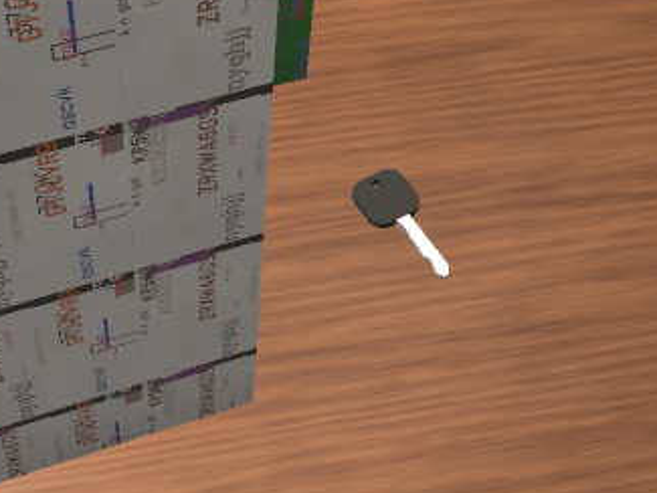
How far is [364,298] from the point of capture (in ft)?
1.924

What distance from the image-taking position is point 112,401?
0.514m

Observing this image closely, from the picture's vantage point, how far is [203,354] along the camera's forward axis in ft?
1.679

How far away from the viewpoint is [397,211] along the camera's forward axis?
0.606 m

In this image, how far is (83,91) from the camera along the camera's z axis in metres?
0.377

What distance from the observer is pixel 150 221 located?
43.4 centimetres
